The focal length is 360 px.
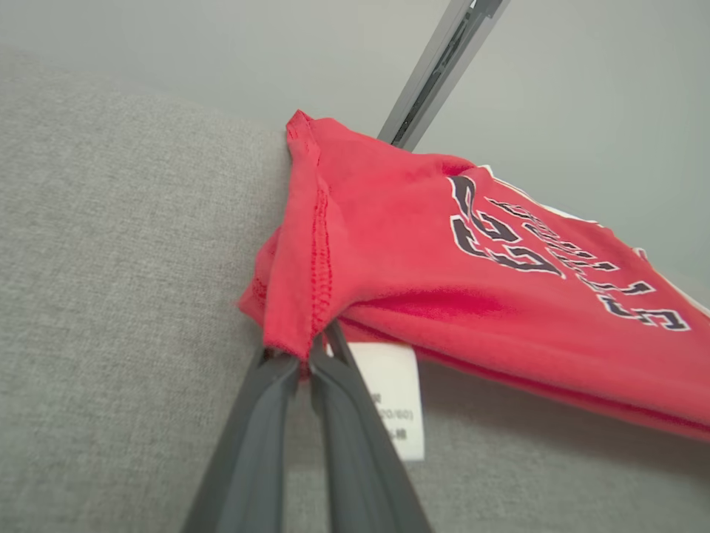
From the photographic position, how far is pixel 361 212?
204 millimetres

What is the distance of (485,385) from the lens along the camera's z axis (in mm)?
178

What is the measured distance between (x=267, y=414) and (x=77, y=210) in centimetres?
14.1

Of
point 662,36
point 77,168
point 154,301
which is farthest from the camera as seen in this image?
point 662,36

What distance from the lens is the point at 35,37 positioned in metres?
0.463

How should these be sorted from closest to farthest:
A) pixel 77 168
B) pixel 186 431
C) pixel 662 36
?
1. pixel 186 431
2. pixel 77 168
3. pixel 662 36

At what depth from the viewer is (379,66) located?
0.565 metres

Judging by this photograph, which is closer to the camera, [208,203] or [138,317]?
[138,317]

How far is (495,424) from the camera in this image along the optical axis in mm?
165

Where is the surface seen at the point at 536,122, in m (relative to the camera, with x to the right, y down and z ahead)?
(0.304, -0.242, 0.646)

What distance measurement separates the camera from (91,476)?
88mm

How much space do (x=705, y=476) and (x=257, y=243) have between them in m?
0.280

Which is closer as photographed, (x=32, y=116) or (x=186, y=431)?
(x=186, y=431)

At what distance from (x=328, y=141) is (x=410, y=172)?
0.206 ft

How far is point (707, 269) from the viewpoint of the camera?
950mm

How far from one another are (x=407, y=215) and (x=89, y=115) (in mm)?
198

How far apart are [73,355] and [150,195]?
91 mm

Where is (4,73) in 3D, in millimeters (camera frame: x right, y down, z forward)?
(-217, -121, 194)

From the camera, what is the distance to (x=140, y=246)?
0.146m

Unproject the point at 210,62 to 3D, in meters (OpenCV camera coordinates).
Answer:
(-0.217, -0.309, 0.527)

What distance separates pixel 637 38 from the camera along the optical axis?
56.4 centimetres

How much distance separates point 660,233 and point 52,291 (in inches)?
42.47

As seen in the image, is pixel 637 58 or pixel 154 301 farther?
pixel 637 58
